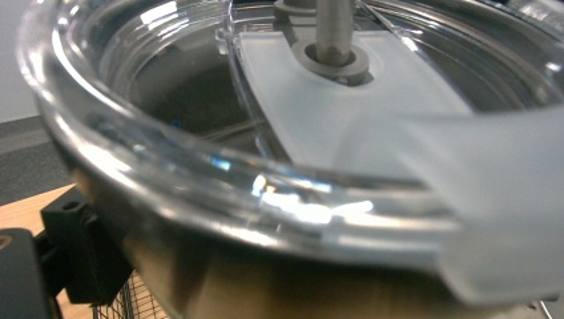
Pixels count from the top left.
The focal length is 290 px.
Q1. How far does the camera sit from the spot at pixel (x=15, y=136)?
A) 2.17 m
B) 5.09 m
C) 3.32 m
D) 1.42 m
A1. D

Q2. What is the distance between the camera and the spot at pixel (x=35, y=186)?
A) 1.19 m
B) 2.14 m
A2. A

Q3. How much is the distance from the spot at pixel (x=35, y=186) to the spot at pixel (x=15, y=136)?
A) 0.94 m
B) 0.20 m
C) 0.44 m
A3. C

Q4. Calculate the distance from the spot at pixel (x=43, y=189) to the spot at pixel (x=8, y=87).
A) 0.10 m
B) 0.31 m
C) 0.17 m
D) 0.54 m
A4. D

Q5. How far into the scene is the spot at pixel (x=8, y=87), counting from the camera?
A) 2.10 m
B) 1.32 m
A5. B

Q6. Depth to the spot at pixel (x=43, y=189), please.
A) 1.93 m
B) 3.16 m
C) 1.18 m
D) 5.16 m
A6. C

